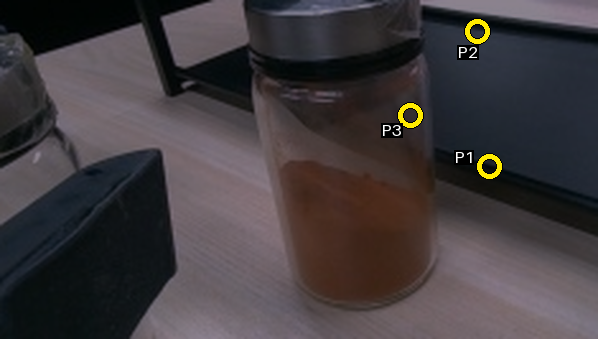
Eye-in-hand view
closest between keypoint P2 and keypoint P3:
keypoint P3
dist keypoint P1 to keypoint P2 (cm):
21.4
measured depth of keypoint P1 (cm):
27.0
